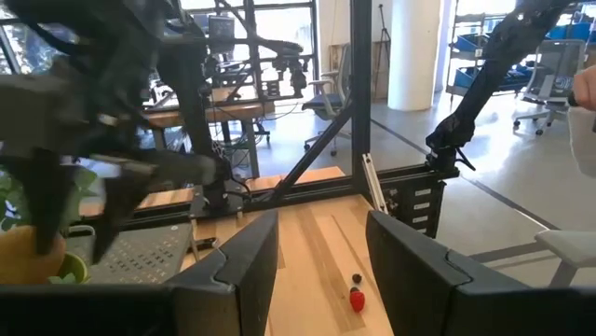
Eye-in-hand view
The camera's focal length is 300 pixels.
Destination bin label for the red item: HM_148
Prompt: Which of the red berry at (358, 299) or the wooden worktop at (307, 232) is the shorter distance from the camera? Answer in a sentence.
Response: Of the wooden worktop at (307, 232) and the red berry at (358, 299), the one nearer the lens is the red berry.

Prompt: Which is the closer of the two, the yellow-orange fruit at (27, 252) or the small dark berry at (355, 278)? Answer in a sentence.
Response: Of the yellow-orange fruit at (27, 252) and the small dark berry at (355, 278), the camera is closer to the yellow-orange fruit.

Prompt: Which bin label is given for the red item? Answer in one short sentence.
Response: The red item's bin label is HM_148.

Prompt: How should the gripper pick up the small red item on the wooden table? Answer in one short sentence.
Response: Close the jaws on it slowly and lightly so it doesn't get squashed.

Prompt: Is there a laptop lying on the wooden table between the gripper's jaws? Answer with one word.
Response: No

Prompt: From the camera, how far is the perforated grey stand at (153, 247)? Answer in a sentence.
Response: From the viewpoint of this photo, the perforated grey stand at (153, 247) is 402 mm away.

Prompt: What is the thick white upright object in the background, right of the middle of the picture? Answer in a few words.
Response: A round white column

